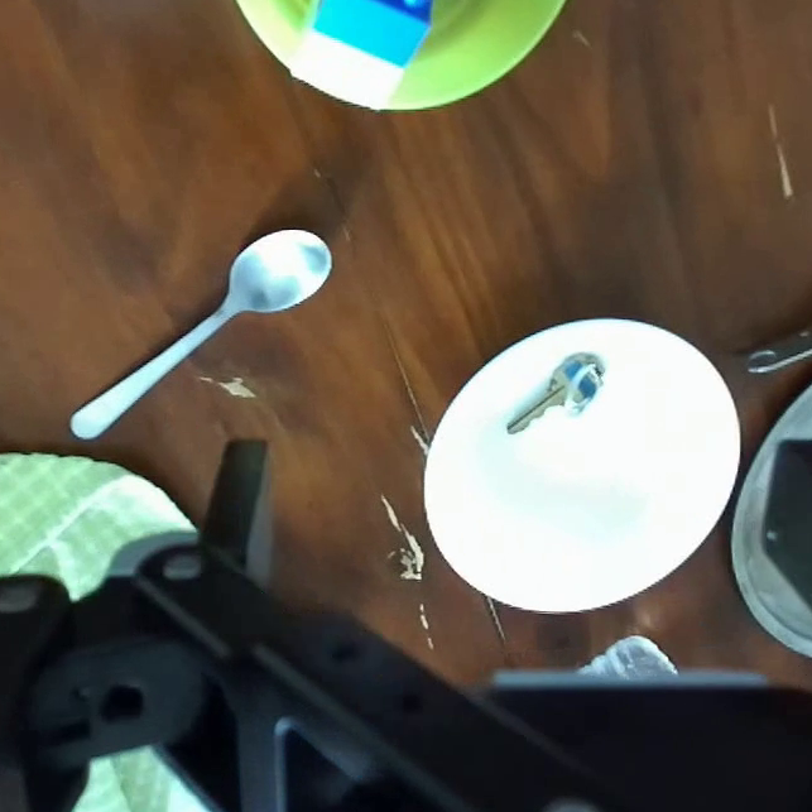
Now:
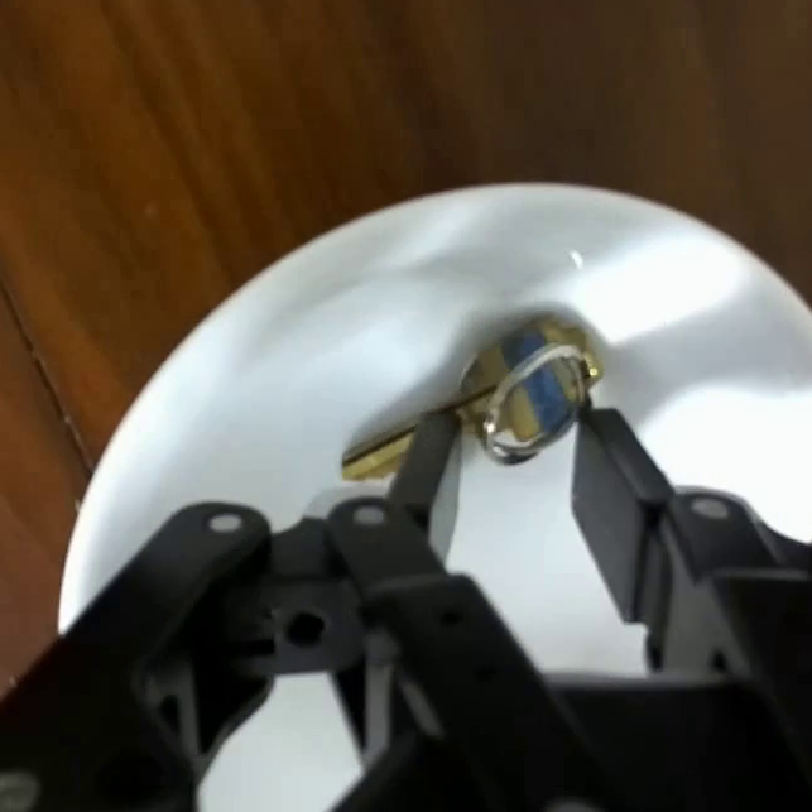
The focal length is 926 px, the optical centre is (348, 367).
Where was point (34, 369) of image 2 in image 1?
[400, 376]
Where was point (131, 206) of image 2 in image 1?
[440, 314]
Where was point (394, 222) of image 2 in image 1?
[548, 336]
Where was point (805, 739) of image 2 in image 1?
on the gripper
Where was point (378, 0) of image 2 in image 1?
[538, 233]
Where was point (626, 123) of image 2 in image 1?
[640, 271]
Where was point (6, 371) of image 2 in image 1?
[390, 377]
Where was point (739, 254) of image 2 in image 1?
[675, 341]
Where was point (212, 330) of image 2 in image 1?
[485, 373]
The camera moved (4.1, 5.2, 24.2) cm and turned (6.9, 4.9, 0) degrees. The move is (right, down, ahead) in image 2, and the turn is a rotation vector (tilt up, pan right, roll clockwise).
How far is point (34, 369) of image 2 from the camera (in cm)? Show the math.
Same point in image 1: (400, 376)
Lens distortion: small
Without the rotation = (400, 376) rotated by (-6.9, -4.9, 0) degrees = (321, 488)
Disparity in x = 321 - 34 = 287 px
Pixels from centre = 321 - 348 = -27 px
Depth = (focal length * move right - pixels from centre * move ahead) / disparity = (926 * 4.1 - (-27) * 24.2) / 287 = (3796.6 - (-653.4)) / 287 = 4450 / 287 = 15.5 cm
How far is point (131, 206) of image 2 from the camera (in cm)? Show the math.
Same point in image 1: (440, 314)
Lens distortion: small
Without the rotation = (440, 314) rotated by (-6.9, -4.9, 0) degrees = (360, 426)
Disparity in x = 360 - 131 = 229 px
Pixels from centre = 360 - 348 = 12 px
Depth = (focal length * move right - pixels from centre * move ahead) / disparity = (926 * 4.1 - 12 * 24.2) / 229 = (3796.6 - 290.4) / 229 = 3506.2 / 229 = 15.3 cm
